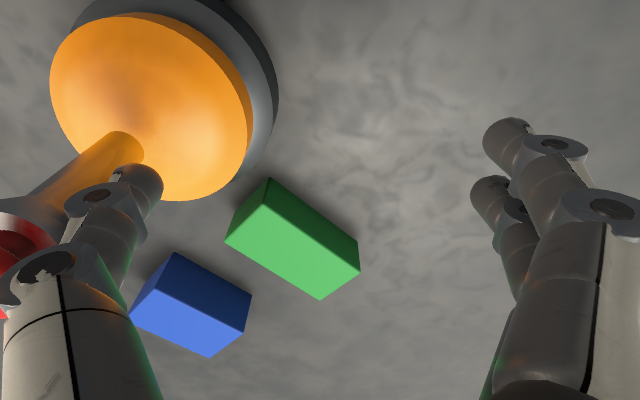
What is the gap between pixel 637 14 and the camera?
7.64 inches

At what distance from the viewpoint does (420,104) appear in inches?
8.92

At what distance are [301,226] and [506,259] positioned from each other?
0.531 feet

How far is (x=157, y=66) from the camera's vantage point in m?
0.149

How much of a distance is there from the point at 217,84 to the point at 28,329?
0.417 ft

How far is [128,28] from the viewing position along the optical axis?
0.148m

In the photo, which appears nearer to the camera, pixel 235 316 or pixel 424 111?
pixel 424 111

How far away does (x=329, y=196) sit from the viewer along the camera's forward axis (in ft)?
0.890

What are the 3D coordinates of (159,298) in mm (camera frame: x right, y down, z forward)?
(-134, 82, 279)

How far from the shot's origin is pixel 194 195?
19.9 centimetres

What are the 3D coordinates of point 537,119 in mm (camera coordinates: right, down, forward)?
(151, -56, 231)

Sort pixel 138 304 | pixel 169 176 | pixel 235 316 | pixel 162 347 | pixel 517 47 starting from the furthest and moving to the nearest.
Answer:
pixel 162 347 → pixel 235 316 → pixel 138 304 → pixel 517 47 → pixel 169 176

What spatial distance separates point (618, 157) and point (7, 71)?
43.0cm

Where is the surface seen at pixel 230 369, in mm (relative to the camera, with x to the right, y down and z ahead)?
(-115, 217, 428)

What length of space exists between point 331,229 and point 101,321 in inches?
8.59

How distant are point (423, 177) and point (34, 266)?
9.32 inches

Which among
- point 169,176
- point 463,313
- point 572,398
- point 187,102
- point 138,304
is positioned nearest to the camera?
point 572,398

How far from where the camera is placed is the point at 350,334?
14.94 inches

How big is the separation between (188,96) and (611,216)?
0.158 m

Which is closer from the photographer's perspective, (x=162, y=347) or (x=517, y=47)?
(x=517, y=47)

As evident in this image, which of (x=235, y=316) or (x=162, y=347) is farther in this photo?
(x=162, y=347)

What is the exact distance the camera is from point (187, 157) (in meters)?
0.174

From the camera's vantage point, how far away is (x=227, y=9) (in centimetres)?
18.9
